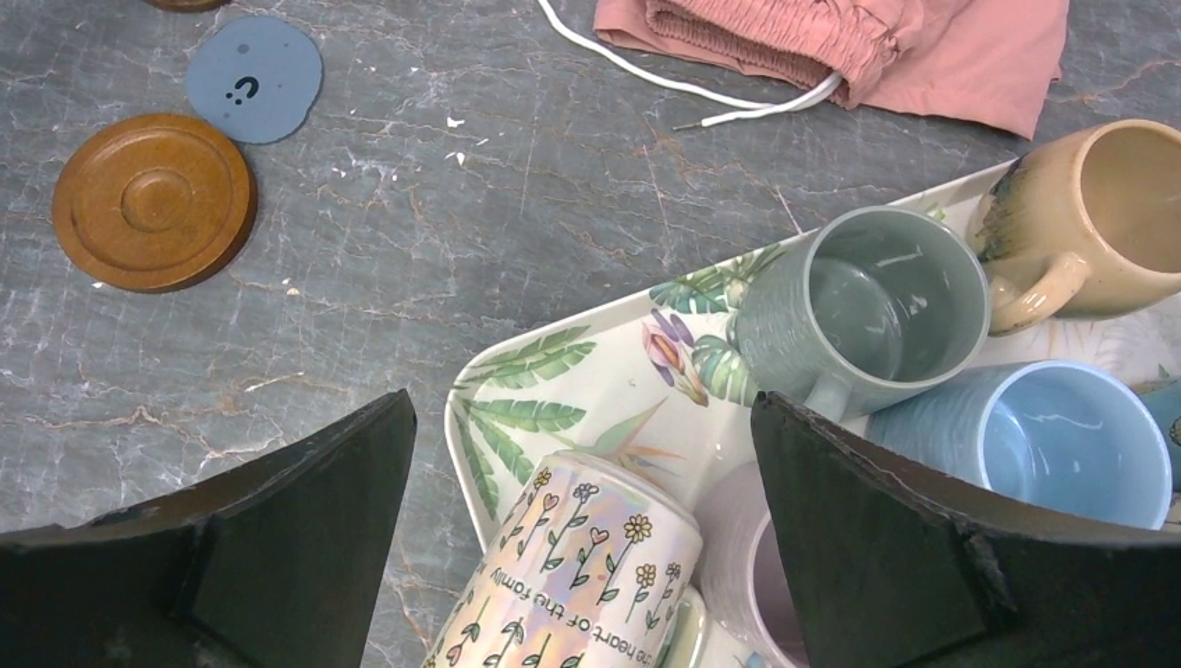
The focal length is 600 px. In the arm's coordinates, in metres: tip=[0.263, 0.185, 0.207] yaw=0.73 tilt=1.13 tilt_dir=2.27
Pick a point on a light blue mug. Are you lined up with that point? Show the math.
Light blue mug: at (1039, 430)
Where the gripper would land if lowered straight down: (562, 447)
Gap right in the picture ≈ 0.262 m
Gap up in the picture ≈ 0.009 m
Picture right, in the arm's axes = (cos(yaw), sin(yaw)) = (cos(0.73), sin(0.73)) = (0.745, 0.667)
Picture up, in the arm's axes = (-sin(yaw), cos(yaw)) = (-0.667, 0.745)
Move = gap right × picture right + gap up × picture up = 0.262 × (0.745, 0.667) + 0.009 × (-0.667, 0.745) = (0.189, 0.181) m
Target = tip + move = (0.263, 0.185) + (0.189, 0.181) = (0.452, 0.366) m
Length of the move = √(0.189² + 0.181²) = 0.262 m
Lined up (within 0.02 m)? 0.262 ≥ 0.02, so no
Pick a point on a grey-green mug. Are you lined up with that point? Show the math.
Grey-green mug: at (862, 316)
Where the gripper would land if lowered straight down: (562, 447)
Gap right in the picture ≈ 0.174 m
Gap up in the picture ≈ 0.076 m
Picture right, in the arm's axes = (cos(yaw), sin(yaw)) = (cos(0.73), sin(0.73)) = (0.745, 0.667)
Picture up, in the arm's axes = (-sin(yaw), cos(yaw)) = (-0.667, 0.745)
Move = gap right × picture right + gap up × picture up = 0.174 × (0.745, 0.667) + 0.076 × (-0.667, 0.745) = (0.079, 0.173) m
Target = tip + move = (0.263, 0.185) + (0.079, 0.173) = (0.342, 0.358) m
Length of the move = √(0.079² + 0.173²) = 0.190 m
Lined up (within 0.02 m)? 0.190 ≥ 0.02, so no
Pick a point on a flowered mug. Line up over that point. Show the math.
Flowered mug: at (575, 587)
Where the gripper would land if lowered straight down: (562, 447)
Gap right in the picture ≈ 0.003 m
Gap up in the picture ≈ -0.059 m
Picture right, in the arm's axes = (cos(yaw), sin(yaw)) = (cos(0.73), sin(0.73)) = (0.745, 0.667)
Picture up, in the arm's axes = (-sin(yaw), cos(yaw)) = (-0.667, 0.745)
Move = gap right × picture right + gap up × picture up = 0.003 × (0.745, 0.667) + (-0.059) × (-0.667, 0.745) = (0.042, -0.042) m
Target = tip + move = (0.263, 0.185) + (0.042, -0.042) = (0.305, 0.143) m
Length of the move = √(0.042² + (-0.042)²) = 0.059 m
Lined up before the move (within 0.02 m)? 0.059 ≥ 0.02, so no
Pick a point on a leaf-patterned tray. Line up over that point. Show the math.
Leaf-patterned tray: at (621, 383)
Where the gripper would land if lowered straight down: (562, 447)
Gap right in the picture ≈ 0.033 m
Gap up in the picture ≈ 0.037 m
Picture right, in the arm's axes = (cos(yaw), sin(yaw)) = (cos(0.73), sin(0.73)) = (0.745, 0.667)
Picture up, in the arm's axes = (-sin(yaw), cos(yaw)) = (-0.667, 0.745)
Move = gap right × picture right + gap up × picture up = 0.033 × (0.745, 0.667) + 0.037 × (-0.667, 0.745) = (0.000, 0.050) m
Target = tip + move = (0.263, 0.185) + (0.000, 0.050) = (0.263, 0.235) m
Length of the move = √(0.000² + 0.050²) = 0.050 m
Lined up before the move (within 0.02 m)? 0.050 ≥ 0.02, so no
